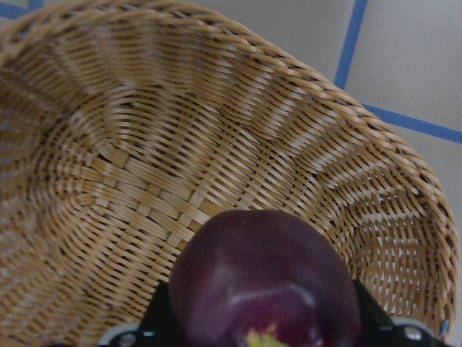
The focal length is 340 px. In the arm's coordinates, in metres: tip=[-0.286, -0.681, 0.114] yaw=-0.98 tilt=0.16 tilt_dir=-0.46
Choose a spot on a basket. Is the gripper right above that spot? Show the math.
Basket: at (153, 117)
Where the gripper would land: (257, 294)
Error right in the picture ≈ -0.055 m
Error up in the picture ≈ 0.097 m
Picture right, in the arm's axes = (cos(yaw), sin(yaw)) = (cos(-0.98), sin(-0.98)) = (0.557, -0.830)
Picture up, in the arm's axes = (-sin(yaw), cos(yaw)) = (0.830, 0.557)
Move = error right × picture right + error up × picture up = -0.055 × (0.557, -0.830) + 0.097 × (0.830, 0.557) = (0.050, 0.100) m
Goal = tip + move = (-0.286, -0.681) + (0.050, 0.100) = (-0.236, -0.581) m
Length of the move = √(0.050² + 0.100²) = 0.112 m
Lined up (within 0.02 m)? 0.112 ≥ 0.02, so no
